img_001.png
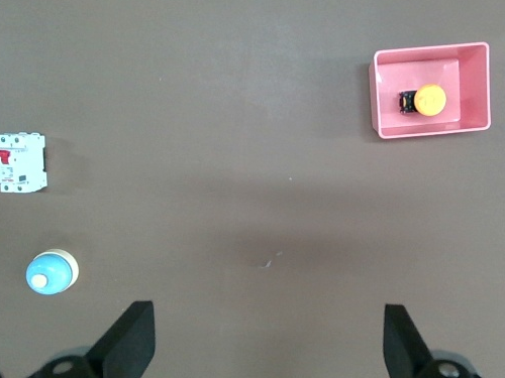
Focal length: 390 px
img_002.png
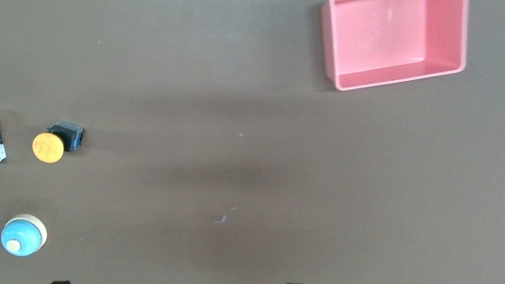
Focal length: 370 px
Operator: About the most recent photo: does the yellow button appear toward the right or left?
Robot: left
